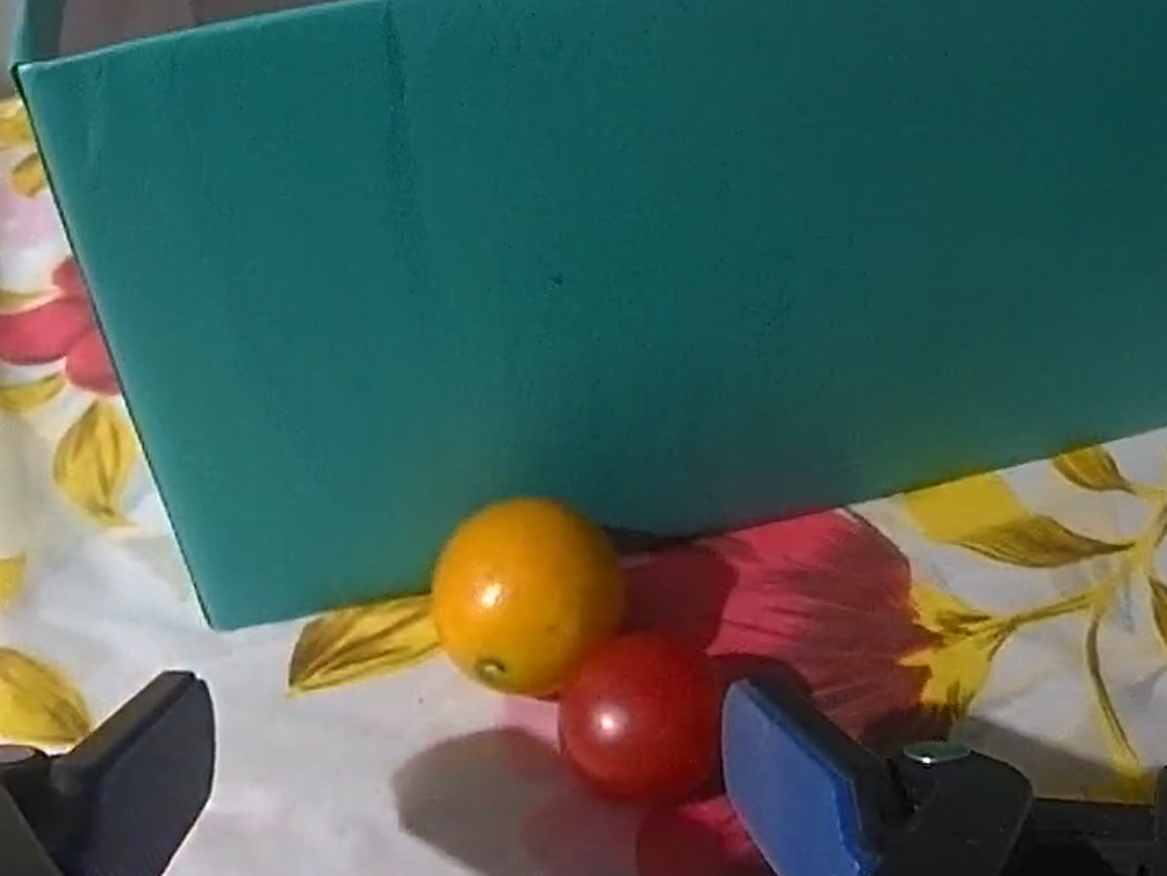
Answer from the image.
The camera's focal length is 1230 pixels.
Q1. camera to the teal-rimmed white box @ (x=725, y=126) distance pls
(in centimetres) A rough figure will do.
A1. about 17 centimetres

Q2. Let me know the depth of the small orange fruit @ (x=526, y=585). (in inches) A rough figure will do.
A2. about 7 inches

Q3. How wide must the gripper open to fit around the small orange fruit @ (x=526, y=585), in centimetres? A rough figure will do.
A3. about 3 centimetres

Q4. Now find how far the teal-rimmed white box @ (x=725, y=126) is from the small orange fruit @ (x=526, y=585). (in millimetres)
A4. about 73 millimetres

